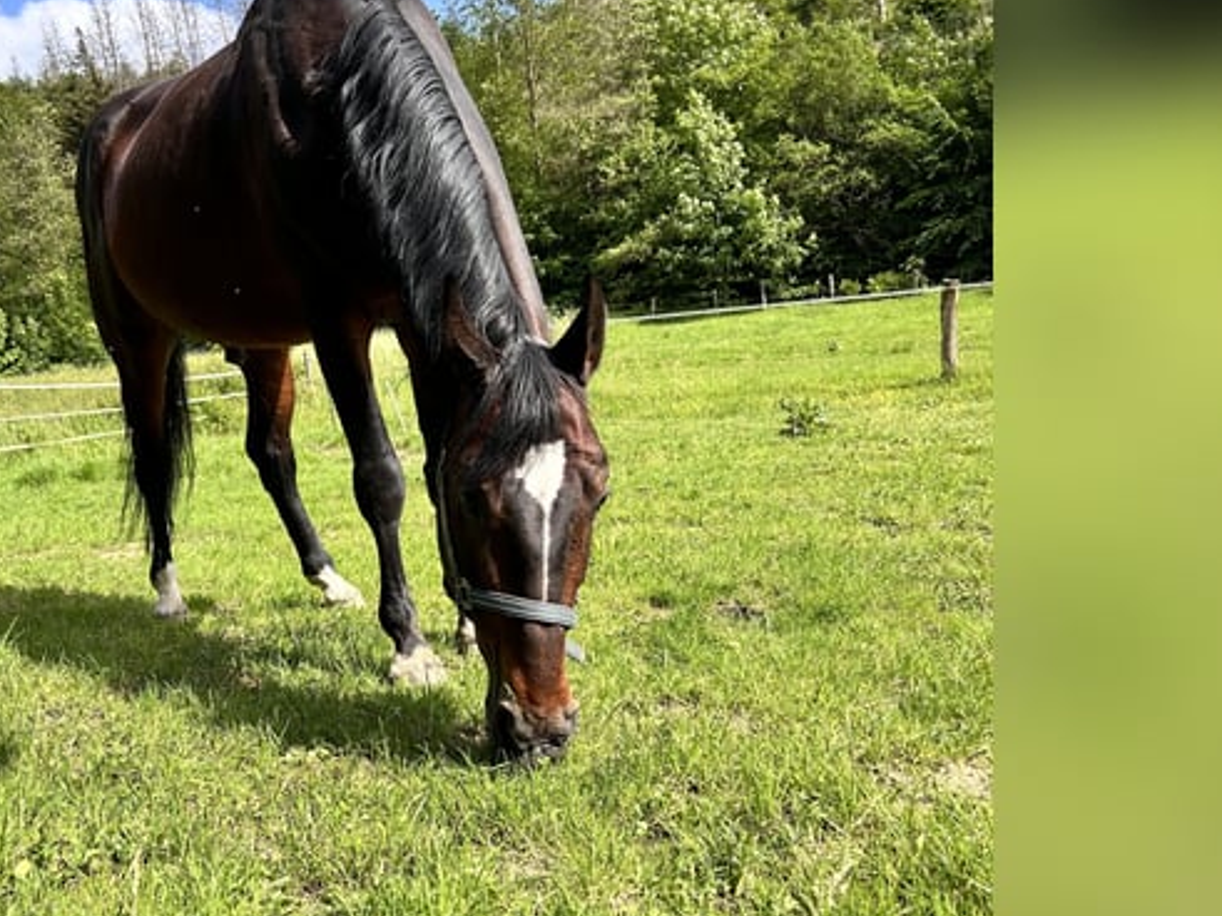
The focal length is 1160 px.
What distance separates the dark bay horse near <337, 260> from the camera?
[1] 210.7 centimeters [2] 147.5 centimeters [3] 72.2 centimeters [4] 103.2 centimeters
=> 1
